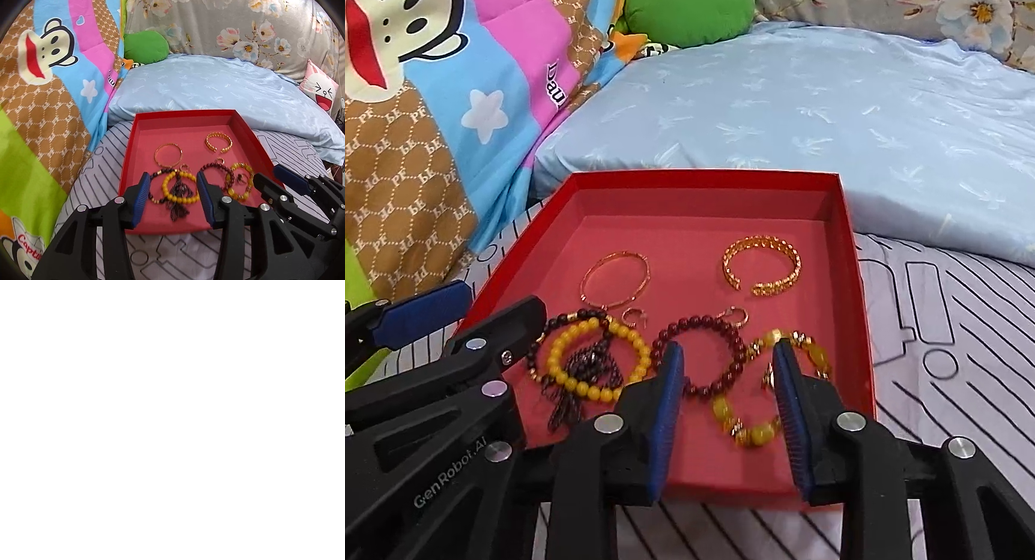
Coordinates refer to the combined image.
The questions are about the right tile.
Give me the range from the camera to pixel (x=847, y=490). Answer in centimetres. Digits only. 6.4
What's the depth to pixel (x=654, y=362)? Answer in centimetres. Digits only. 22.7
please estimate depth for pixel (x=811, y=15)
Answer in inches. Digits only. 30.7
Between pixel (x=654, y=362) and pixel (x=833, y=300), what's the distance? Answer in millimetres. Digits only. 127
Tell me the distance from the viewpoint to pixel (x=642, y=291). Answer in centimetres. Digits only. 27.7
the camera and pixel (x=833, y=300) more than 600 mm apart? no
